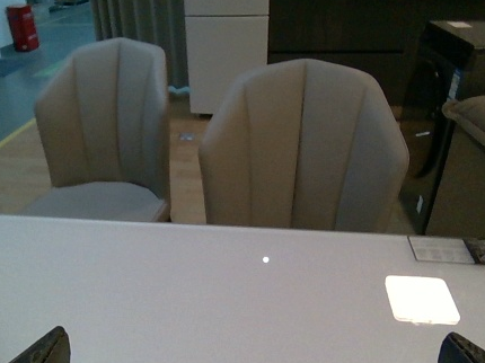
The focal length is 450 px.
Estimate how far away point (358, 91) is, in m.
0.981
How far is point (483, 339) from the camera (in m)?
0.585
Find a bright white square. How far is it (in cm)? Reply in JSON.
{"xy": [421, 299], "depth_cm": 65.4}
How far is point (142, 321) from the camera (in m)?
0.621
